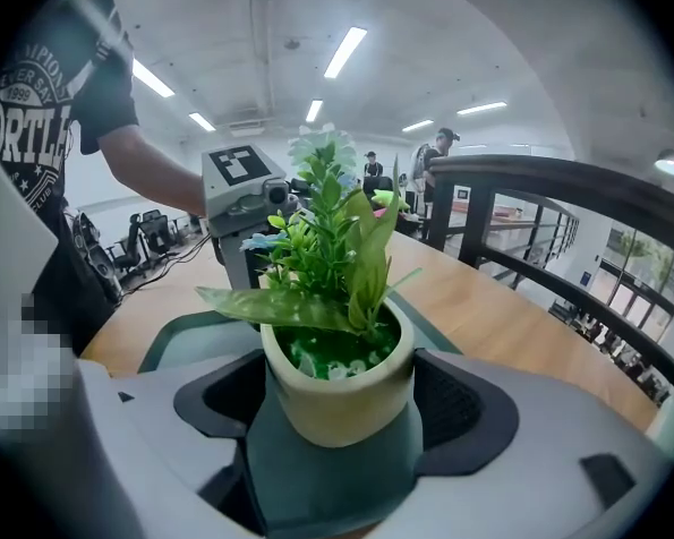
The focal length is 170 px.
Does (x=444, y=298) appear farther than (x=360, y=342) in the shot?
Yes

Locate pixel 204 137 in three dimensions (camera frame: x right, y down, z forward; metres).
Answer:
(-3.841, -3.786, 3.466)

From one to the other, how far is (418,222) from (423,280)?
1.218m

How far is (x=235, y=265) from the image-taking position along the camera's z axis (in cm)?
13.9

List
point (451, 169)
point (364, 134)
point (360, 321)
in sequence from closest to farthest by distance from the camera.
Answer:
point (360, 321) → point (451, 169) → point (364, 134)

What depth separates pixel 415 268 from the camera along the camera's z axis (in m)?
0.345

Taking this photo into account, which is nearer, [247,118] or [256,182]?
[256,182]

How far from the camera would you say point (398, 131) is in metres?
4.626

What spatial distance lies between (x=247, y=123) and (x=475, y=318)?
6.006 m

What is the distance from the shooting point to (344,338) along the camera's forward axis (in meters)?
0.086

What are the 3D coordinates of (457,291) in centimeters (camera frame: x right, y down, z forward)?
(20.9, 3.9, 26.1)

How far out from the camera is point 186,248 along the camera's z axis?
11.792 ft

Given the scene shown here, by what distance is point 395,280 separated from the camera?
31.2 centimetres

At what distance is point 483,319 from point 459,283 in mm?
100

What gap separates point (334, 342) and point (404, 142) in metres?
6.864

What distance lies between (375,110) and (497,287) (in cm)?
639.9

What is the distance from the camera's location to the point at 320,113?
13.236ft

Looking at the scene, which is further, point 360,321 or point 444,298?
point 444,298

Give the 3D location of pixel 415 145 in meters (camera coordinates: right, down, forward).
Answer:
(2.704, -4.327, 4.870)

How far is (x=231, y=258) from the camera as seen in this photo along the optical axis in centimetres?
14.1

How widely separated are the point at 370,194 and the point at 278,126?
460.1 centimetres

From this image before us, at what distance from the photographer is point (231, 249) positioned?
14.3 cm

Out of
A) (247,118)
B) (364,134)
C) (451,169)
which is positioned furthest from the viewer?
(364,134)
